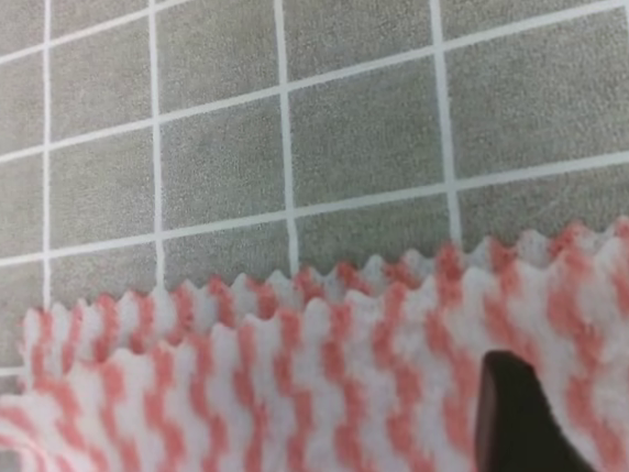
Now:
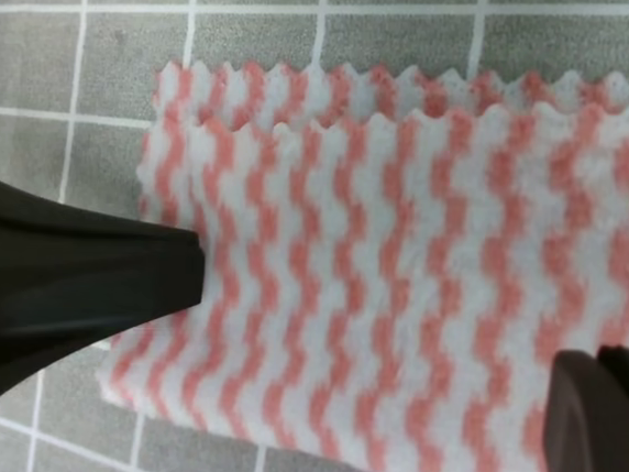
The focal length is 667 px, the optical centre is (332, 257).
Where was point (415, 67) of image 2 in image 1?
[244, 274]
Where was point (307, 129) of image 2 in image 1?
[157, 350]
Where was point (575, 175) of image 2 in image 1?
[395, 352]
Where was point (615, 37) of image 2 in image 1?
[403, 219]
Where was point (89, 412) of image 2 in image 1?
out of view
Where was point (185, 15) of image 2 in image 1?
[40, 262]
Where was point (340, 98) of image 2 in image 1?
[185, 314]
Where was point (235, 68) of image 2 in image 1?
[90, 303]
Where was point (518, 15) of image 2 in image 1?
[320, 214]
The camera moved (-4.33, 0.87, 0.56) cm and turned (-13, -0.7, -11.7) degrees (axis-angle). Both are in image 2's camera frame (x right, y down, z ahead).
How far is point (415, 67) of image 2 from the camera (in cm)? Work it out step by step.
Match in image 1: (244, 274)
Lens distortion: small
With the camera's turn undone = (244, 274) rotated by (13, 0.7, 11.7) degrees = (264, 104)
Parallax in x = 264 − 415 = -151 px
Pixels from centre = 264 − 332 = -68 px
Depth = (focal length × move right − pixels from centre × move ahead) / parallax = (667 × (-4.33) − (-68) × 0.56) / (-151) = (-2888.11 − (-38.08)) / (-151) = -2850.03 / (-151) = 18.9 cm
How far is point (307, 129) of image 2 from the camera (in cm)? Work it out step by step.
Match in image 1: (157, 350)
Lens distortion: small
With the camera's turn undone = (157, 350) rotated by (13, 0.7, 11.7) degrees = (166, 162)
Parallax in x = 166 − 307 = -141 px
Pixels from centre = 166 − 332 = -166 px
Depth = (focal length × move right − pixels from centre × move ahead) / parallax = (667 × (-4.33) − (-166) × 0.56) / (-141) = (-2888.11 − (-92.96)) / (-141) = -2795.15 / (-141) = 19.8 cm
